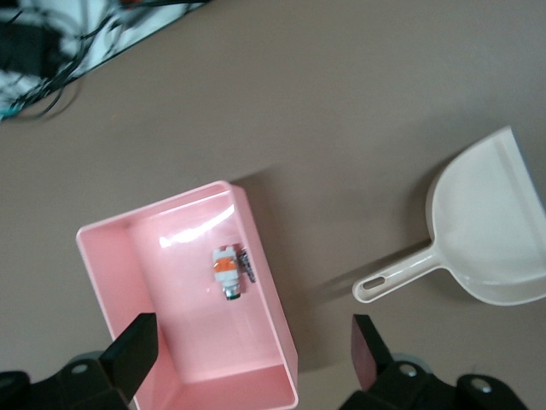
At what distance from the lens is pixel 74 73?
1.811ft

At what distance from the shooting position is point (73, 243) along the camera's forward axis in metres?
0.584

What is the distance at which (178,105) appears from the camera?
53.0cm

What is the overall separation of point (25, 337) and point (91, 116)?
0.436 metres

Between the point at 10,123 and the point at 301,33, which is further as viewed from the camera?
the point at 10,123

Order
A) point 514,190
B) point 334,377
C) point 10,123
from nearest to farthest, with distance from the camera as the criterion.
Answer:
point 514,190 < point 334,377 < point 10,123

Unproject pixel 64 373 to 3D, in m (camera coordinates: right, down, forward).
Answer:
(-0.066, 0.052, 0.103)

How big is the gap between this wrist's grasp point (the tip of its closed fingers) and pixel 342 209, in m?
0.367

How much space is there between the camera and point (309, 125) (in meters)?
0.502

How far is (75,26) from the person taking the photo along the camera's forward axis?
1.769ft

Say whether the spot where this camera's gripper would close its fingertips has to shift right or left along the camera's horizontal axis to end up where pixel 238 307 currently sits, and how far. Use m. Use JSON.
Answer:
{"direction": "left", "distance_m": 0.051}

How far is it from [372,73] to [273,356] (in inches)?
18.49

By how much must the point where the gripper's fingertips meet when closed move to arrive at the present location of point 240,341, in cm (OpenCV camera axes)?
(-4.9, 16.0, 38.9)

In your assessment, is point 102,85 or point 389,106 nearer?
point 389,106

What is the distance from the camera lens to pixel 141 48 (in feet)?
1.738

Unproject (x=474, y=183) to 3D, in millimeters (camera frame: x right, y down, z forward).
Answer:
(285, -36, 470)

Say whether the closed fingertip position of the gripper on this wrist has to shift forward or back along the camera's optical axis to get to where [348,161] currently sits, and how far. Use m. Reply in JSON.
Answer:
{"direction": "forward", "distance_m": 0.335}

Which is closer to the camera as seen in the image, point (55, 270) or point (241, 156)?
point (241, 156)

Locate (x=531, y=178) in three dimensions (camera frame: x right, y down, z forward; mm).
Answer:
(362, -42, 463)

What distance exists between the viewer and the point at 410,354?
0.514 meters

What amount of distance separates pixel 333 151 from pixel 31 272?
58.3 centimetres

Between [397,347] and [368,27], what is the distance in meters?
0.484

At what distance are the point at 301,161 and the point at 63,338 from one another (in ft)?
1.782

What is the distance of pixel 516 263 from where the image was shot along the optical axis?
0.473m

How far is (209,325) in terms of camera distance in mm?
560

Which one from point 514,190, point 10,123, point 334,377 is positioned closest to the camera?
point 514,190

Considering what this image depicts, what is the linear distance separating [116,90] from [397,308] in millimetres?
572
